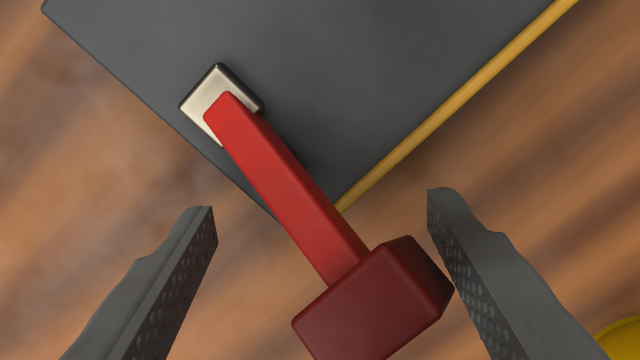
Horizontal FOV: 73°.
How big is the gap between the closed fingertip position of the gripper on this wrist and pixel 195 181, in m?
0.066

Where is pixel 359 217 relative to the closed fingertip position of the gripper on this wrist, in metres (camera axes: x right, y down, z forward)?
(0.018, 0.003, 0.034)

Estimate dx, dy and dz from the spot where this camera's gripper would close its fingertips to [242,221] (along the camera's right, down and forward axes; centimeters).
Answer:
(-3.6, 0.5, 3.7)

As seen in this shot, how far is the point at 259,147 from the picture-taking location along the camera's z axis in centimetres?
13.8

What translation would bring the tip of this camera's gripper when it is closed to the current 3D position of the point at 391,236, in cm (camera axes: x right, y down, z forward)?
(3.4, 1.2, 3.7)

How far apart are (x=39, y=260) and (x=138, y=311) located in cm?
14.4

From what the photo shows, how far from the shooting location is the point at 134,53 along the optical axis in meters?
0.148

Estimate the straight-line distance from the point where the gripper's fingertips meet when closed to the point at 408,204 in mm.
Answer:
51

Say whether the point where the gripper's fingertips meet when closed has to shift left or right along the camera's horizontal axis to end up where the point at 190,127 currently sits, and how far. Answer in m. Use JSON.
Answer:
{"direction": "left", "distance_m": 0.046}

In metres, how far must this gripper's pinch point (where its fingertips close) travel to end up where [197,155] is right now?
0.066

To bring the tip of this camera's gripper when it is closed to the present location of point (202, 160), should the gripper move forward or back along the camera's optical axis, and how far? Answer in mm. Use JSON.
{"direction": "forward", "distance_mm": 28}

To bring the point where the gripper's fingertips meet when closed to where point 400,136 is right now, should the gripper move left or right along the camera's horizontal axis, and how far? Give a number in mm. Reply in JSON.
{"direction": "right", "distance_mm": 28}

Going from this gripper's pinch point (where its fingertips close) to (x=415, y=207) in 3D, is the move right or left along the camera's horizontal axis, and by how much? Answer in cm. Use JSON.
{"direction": "right", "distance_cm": 4.4}

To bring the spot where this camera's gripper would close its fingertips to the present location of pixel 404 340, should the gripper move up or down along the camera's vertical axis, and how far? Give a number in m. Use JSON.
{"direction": "down", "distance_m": 0.025}

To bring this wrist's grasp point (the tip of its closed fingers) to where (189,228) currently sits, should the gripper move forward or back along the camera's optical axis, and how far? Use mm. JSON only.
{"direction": "back", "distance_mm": 20}

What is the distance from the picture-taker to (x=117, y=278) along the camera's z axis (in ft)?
0.711

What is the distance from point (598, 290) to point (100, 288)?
9.65 inches

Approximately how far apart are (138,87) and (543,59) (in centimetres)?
15.7

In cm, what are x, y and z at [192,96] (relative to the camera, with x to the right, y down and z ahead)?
(-4.3, -2.8, 14.6)

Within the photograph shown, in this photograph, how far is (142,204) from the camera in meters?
0.203
